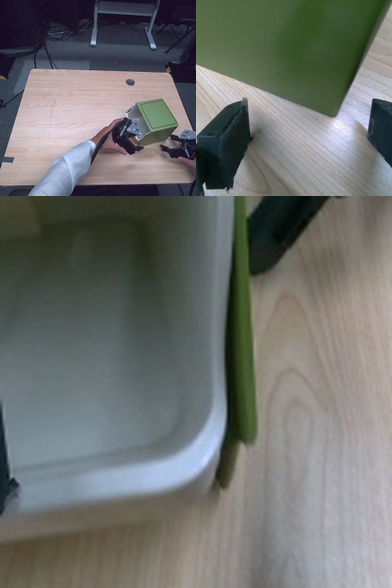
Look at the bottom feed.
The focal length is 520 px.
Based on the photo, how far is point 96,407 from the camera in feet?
0.606

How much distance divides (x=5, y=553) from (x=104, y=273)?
120 millimetres

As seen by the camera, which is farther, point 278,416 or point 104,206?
point 104,206

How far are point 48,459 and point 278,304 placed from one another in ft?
0.351

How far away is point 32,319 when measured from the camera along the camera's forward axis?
0.682ft

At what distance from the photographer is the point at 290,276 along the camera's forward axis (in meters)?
0.218

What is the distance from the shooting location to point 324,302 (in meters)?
0.210

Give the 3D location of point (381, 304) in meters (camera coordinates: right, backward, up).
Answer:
(0.072, -0.209, 0.034)

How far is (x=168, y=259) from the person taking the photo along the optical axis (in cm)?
20.6

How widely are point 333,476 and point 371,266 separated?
3.86 inches

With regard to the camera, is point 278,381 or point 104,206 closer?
point 278,381

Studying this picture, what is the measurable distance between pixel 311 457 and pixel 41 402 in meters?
0.097

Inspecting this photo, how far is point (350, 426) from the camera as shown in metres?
0.179

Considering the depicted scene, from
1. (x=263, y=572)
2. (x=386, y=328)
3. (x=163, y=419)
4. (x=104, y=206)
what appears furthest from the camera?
(x=104, y=206)

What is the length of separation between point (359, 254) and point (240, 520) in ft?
0.420

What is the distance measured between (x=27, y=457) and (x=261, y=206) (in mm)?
124

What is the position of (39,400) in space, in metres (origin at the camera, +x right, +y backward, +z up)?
(-0.057, -0.187, -0.003)

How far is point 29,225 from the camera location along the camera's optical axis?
0.230 meters

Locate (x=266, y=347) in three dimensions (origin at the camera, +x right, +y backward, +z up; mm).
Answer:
(26, -198, 16)

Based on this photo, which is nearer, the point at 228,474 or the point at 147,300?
the point at 228,474

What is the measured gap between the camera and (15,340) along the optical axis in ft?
0.663

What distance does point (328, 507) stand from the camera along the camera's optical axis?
16.4 cm

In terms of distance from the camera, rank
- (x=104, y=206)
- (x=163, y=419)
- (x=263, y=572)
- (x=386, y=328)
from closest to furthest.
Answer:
1. (x=263, y=572)
2. (x=163, y=419)
3. (x=386, y=328)
4. (x=104, y=206)
